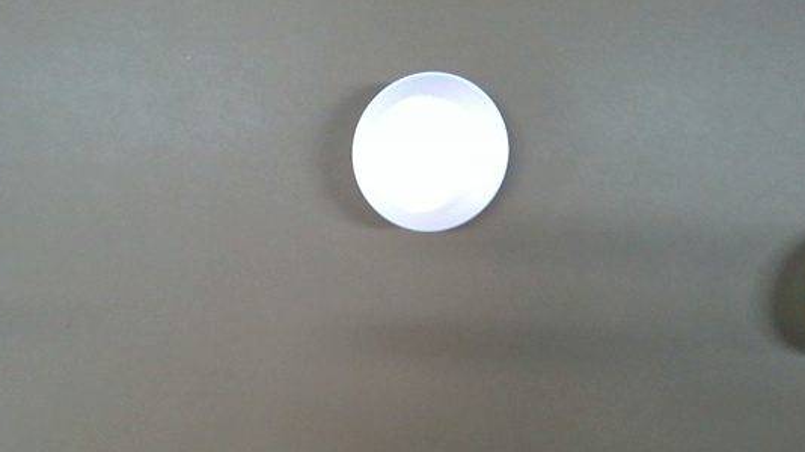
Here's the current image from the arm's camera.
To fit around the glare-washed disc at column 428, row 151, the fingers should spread 5.1 inches.
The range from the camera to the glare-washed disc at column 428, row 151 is 19.3 inches.
